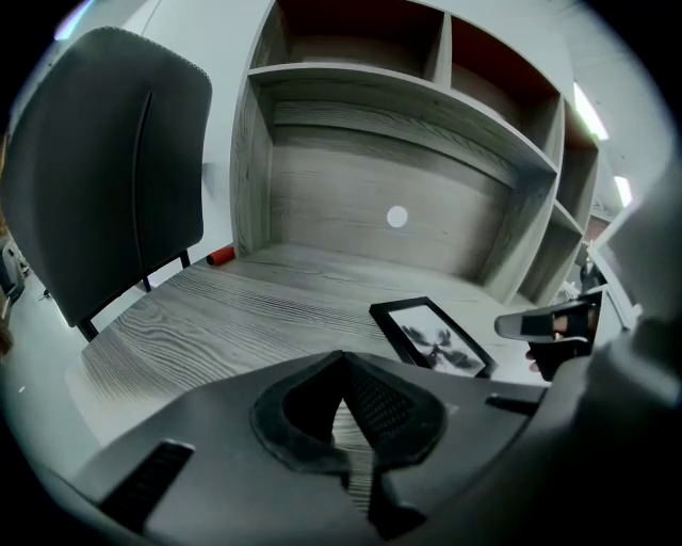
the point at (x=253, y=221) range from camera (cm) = 30.3
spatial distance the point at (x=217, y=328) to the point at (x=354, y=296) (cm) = 18.4
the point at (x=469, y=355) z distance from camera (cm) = 15.3
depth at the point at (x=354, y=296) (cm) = 24.2
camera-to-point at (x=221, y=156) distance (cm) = 30.1
